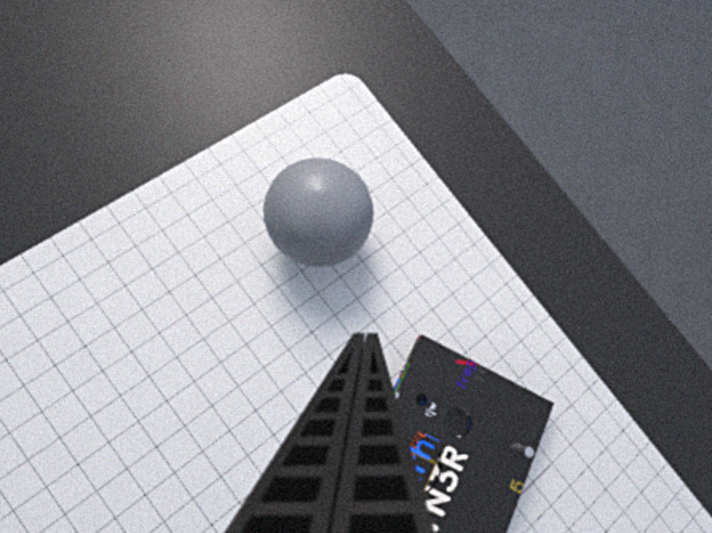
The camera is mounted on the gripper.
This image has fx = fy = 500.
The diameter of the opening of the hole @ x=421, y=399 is 0.6 cm.
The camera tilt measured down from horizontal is 75°.
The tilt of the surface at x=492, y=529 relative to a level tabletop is 0°.
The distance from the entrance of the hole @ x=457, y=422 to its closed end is 0.5 cm.
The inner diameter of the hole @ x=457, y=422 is 1.5 cm.
